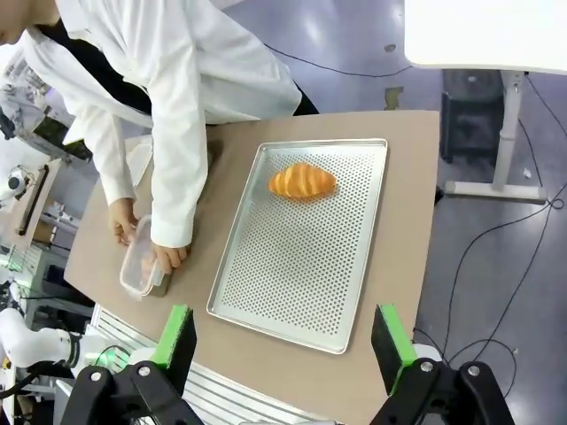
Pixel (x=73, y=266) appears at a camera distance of 100 centimeters.
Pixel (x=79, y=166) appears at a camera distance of 354 centimeters.
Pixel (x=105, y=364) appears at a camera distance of 91 centimeters.
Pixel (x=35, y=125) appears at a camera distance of 330 centimeters.
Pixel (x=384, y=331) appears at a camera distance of 12 centimeters.
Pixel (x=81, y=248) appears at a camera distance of 102 centimeters.
